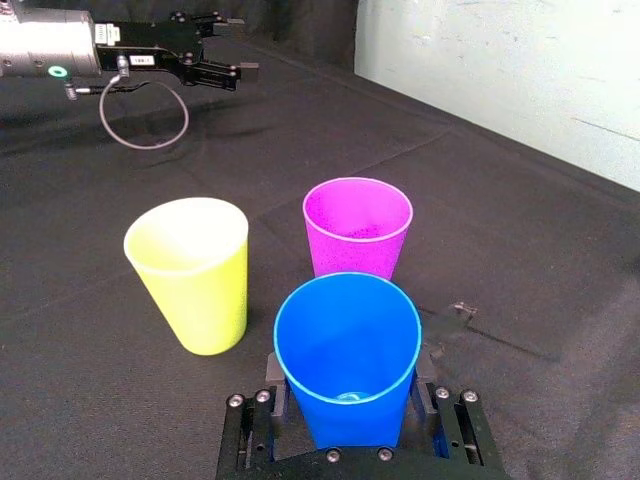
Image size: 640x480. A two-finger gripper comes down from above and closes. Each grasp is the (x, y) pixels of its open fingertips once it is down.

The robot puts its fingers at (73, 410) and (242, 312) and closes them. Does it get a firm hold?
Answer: No

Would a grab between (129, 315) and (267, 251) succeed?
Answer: Yes

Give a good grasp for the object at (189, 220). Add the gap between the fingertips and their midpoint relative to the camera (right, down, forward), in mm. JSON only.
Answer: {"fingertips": [[118, 291], [269, 253]], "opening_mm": 85, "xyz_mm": [-72, 15, 226]}

